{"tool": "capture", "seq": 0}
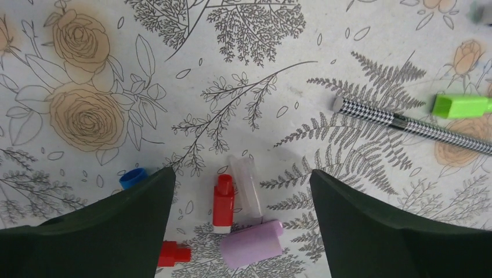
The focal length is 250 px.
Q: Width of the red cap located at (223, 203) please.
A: Approx. 1.3 centimeters
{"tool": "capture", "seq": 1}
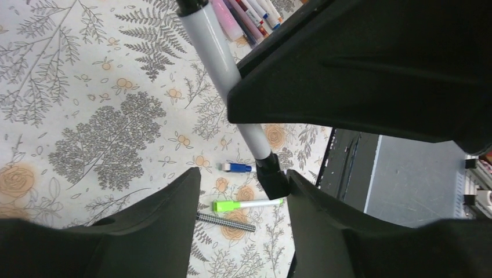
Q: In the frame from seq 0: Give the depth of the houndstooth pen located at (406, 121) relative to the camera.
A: Approx. 14.8 centimeters
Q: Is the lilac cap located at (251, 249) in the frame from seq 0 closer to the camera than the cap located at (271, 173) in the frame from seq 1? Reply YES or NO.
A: NO
